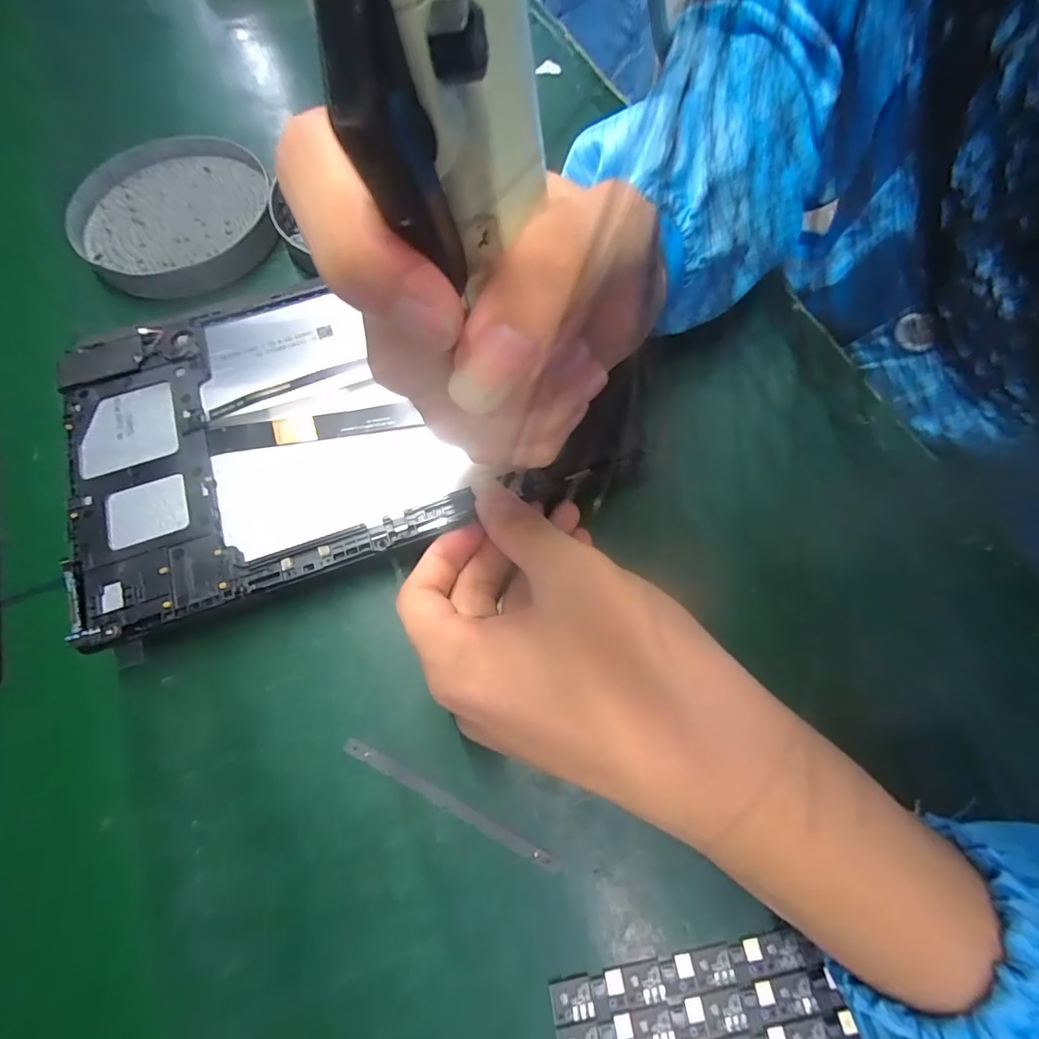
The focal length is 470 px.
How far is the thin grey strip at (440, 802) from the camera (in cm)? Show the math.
Edge pixels: (347, 742), (558, 867)
Physical span ~ 9.6 cm
Span in the image = sqrt((558 - 347)**2 + (867 - 742)**2) = 245 px
Depth = focal length * physical span / span in the image = 470 * 9.6 / 245 = 18.4 cm
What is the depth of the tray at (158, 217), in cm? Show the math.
Edge pixels: (65, 231), (277, 232)
Physical span ~ 13.0 cm
Span in the image = sqrt((277 - 65)**2 + (232 - 231)**2) = 212 px
Depth = focal length * physical span / span in the image = 470 * 13.0 / 212 = 28.8 cm
